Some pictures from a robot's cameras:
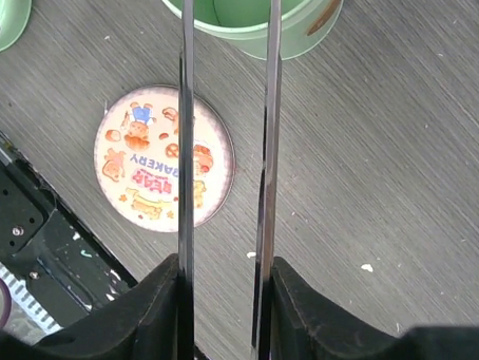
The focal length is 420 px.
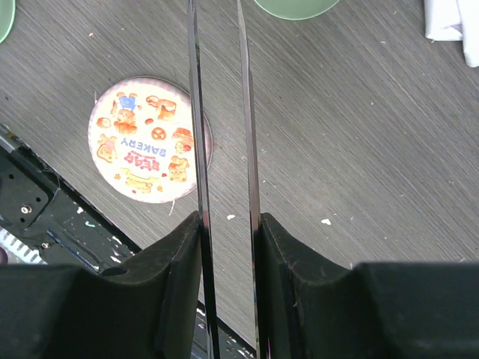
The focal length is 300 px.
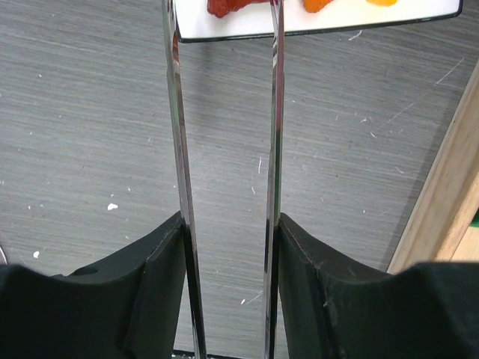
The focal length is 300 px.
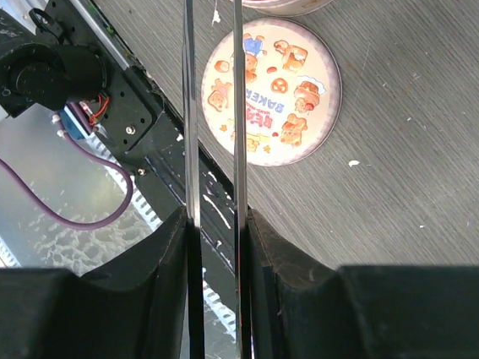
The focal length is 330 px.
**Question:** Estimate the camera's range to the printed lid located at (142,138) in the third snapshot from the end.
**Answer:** ~31 centimeters

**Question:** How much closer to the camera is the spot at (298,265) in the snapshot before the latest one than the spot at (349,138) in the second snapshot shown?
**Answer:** 21 centimeters

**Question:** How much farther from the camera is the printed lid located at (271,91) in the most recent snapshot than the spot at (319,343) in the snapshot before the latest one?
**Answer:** 23 centimeters

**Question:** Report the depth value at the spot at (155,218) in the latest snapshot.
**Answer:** ~42 centimeters

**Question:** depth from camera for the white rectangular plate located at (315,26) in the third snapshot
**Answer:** ~22 centimeters

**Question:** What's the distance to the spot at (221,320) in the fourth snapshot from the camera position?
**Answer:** ~43 centimeters

